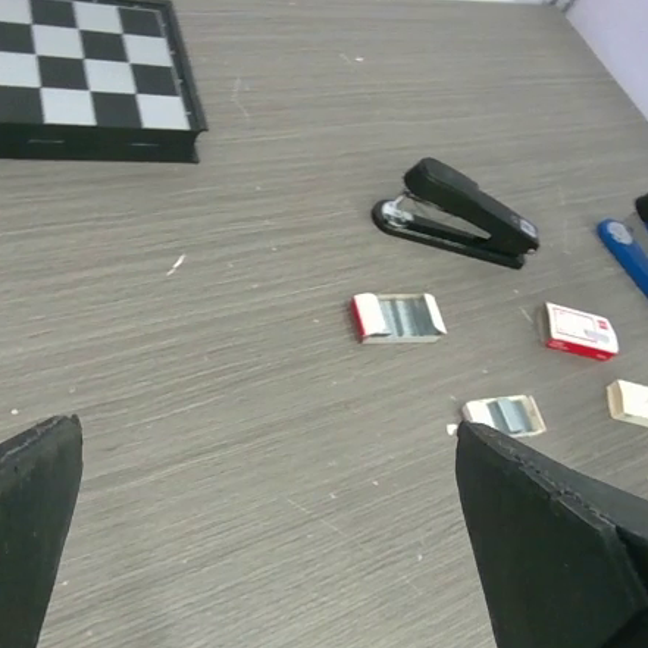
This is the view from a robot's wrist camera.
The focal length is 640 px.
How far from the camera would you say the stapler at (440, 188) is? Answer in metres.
0.515

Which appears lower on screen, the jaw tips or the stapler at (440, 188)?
the jaw tips

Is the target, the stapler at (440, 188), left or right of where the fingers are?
right

